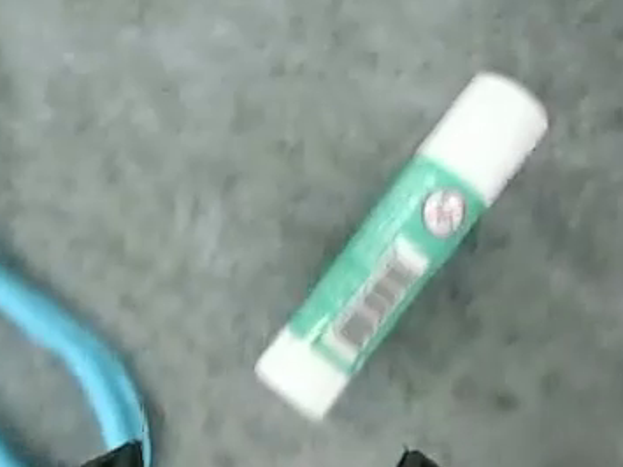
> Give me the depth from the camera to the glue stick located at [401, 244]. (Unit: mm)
182 mm
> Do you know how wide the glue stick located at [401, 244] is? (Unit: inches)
0.8 in
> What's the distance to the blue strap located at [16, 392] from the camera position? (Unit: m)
0.194 m
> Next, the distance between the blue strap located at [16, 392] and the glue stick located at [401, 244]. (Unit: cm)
9.8 cm
